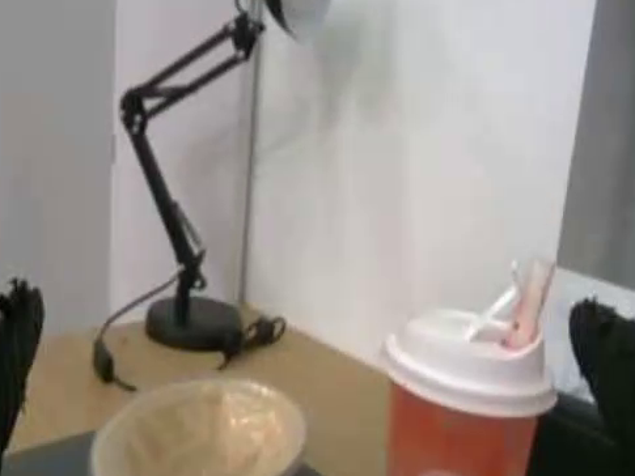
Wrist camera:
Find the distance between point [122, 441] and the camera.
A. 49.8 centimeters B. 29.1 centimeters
A
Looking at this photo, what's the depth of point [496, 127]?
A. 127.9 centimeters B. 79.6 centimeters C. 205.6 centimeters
B
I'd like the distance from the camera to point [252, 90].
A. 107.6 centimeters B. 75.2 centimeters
A
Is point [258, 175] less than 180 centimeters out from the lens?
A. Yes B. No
A
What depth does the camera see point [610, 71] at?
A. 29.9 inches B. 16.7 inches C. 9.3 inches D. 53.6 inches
A
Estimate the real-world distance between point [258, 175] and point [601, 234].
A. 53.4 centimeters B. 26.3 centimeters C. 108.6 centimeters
A
